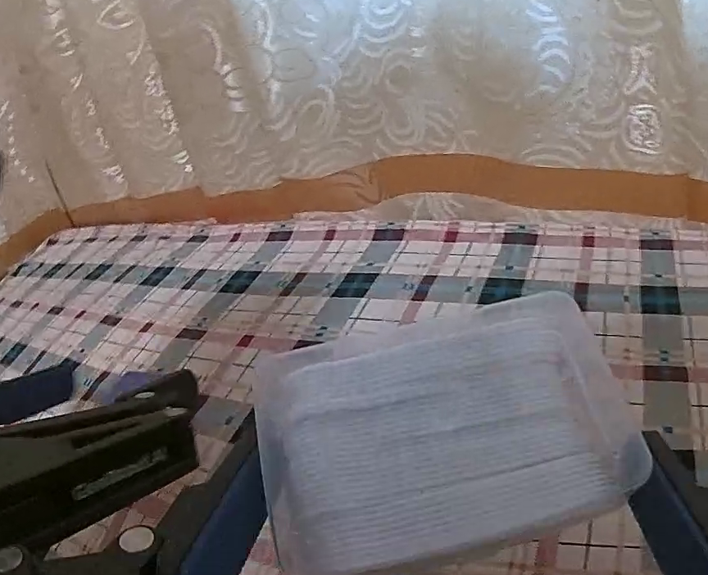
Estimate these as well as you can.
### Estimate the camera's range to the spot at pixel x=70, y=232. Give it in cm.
51.7

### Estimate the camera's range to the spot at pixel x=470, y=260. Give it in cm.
28.9

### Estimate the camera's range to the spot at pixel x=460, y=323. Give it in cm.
11.2

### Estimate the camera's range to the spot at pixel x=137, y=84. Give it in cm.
37.3

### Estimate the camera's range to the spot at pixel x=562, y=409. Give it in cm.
9.5

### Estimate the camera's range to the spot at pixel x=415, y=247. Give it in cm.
31.4

